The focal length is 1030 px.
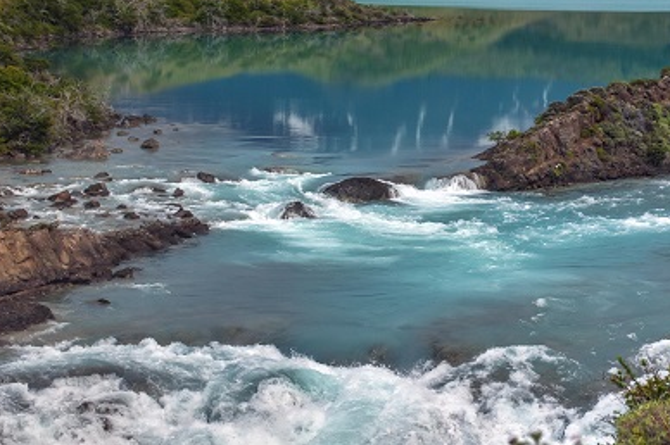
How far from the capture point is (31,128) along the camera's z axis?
52.9m

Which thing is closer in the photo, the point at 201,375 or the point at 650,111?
the point at 201,375

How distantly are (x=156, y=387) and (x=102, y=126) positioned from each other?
1477 inches

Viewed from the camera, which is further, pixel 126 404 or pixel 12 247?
pixel 12 247

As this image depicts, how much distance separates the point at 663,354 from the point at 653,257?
9172mm

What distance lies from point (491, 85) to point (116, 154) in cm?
3377

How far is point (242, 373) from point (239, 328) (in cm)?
338

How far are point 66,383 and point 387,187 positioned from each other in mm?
20906

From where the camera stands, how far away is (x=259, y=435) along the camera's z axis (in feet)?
68.7

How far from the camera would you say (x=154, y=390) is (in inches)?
896

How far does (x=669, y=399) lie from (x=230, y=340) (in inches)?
522

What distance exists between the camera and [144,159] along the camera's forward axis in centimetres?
5066

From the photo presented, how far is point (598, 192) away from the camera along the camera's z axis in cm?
4218

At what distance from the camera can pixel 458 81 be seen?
78.8 m

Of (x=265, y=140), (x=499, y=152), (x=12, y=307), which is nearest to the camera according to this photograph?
(x=12, y=307)

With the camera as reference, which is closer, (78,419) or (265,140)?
(78,419)

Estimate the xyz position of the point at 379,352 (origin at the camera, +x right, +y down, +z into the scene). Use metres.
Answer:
(1.09, 3.10, 24.95)

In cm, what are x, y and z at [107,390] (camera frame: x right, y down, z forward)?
(-461, 347, 2271)

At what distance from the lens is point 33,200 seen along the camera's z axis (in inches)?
1613

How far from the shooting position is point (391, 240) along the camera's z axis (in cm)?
3562

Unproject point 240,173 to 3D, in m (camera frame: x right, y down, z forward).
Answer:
(-4.09, -2.24, 47.46)

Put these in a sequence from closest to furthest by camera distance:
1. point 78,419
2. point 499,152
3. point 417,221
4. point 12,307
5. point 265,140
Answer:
point 78,419
point 12,307
point 417,221
point 499,152
point 265,140

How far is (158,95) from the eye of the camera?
245 ft
